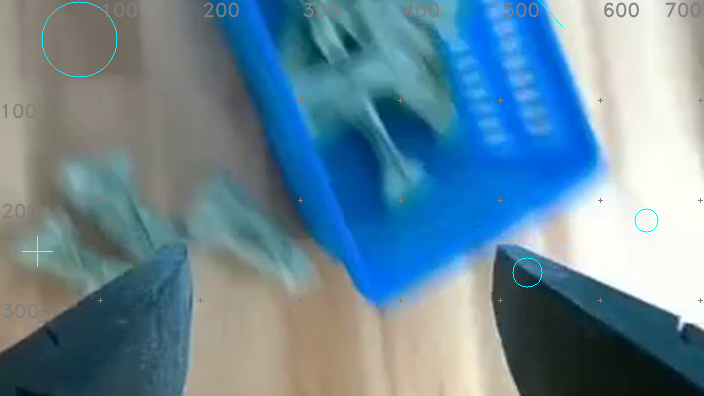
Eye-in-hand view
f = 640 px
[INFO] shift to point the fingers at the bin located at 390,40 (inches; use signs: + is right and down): [+1, +0]
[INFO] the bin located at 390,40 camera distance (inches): 10
